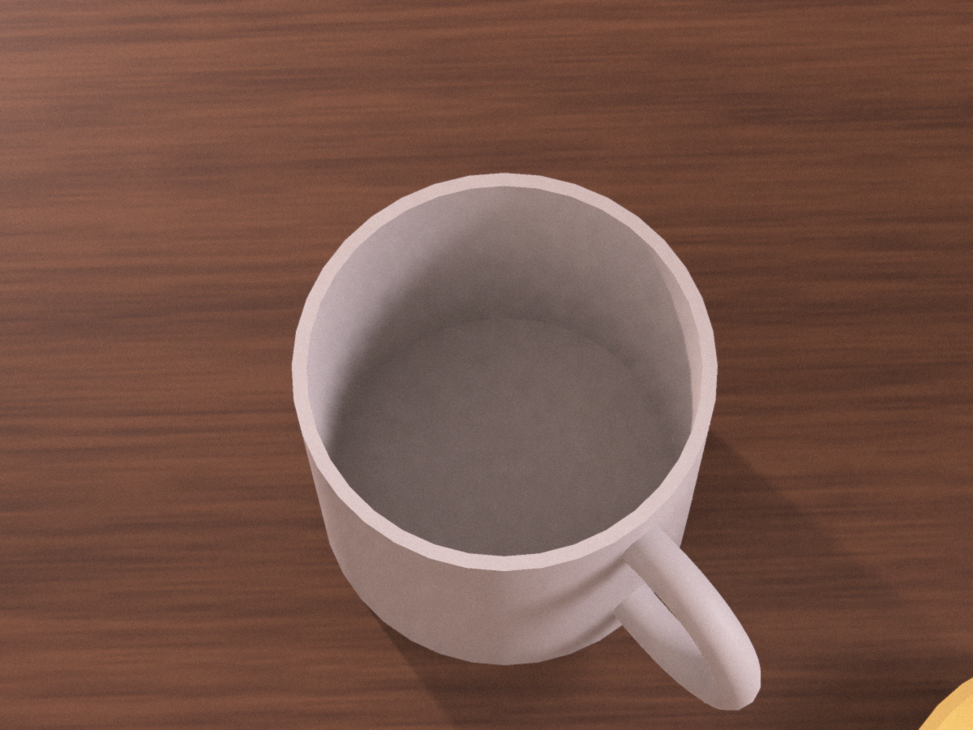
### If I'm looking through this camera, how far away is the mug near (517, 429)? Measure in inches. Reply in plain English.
The range from the camera to the mug near (517, 429) is 21.6 inches.

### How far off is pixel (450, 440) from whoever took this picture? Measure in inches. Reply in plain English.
Measured from the camera, pixel (450, 440) is 21.6 inches away.

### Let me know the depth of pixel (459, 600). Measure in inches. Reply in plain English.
Pixel (459, 600) lies at roughly 19.1 inches from the camera.

